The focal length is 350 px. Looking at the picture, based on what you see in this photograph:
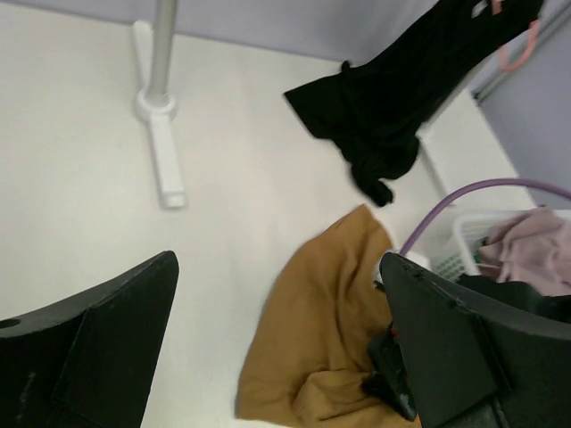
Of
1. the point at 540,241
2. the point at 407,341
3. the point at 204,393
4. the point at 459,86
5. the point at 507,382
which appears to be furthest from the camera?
the point at 459,86

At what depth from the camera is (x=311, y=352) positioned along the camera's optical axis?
438mm

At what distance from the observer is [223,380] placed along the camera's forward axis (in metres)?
0.40

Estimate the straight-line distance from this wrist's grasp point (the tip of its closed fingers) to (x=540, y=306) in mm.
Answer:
225

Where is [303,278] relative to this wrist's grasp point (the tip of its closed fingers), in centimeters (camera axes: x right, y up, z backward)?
(2.6, -6.6, -33.5)

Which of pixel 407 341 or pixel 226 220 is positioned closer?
pixel 407 341

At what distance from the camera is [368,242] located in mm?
546

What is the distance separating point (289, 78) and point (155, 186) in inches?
14.85

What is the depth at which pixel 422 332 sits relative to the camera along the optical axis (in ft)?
0.36

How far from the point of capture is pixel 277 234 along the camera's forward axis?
51.7 centimetres

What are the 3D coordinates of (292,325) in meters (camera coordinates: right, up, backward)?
(0.007, -0.139, -0.444)

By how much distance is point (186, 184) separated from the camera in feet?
1.67

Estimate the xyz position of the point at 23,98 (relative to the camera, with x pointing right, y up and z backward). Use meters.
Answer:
(-0.371, 0.168, -0.485)

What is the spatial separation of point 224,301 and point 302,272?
11.6cm

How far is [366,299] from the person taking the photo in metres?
0.49

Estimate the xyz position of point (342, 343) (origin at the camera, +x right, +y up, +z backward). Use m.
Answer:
(0.072, -0.164, -0.449)

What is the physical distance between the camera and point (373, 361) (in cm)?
35.8

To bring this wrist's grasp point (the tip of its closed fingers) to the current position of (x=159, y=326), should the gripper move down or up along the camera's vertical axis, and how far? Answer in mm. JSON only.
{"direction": "down", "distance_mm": 21}

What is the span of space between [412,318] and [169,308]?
9.2 centimetres

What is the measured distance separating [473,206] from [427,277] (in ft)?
2.24

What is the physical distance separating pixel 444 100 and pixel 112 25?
24.65 inches

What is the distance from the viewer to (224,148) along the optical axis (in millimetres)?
562

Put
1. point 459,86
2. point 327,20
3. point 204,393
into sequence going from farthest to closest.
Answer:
point 327,20 → point 459,86 → point 204,393

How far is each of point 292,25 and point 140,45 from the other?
298 millimetres

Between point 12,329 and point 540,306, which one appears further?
point 540,306

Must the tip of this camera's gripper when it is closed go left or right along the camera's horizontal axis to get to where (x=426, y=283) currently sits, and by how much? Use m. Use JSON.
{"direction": "right", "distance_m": 0.045}

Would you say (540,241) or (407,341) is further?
(540,241)
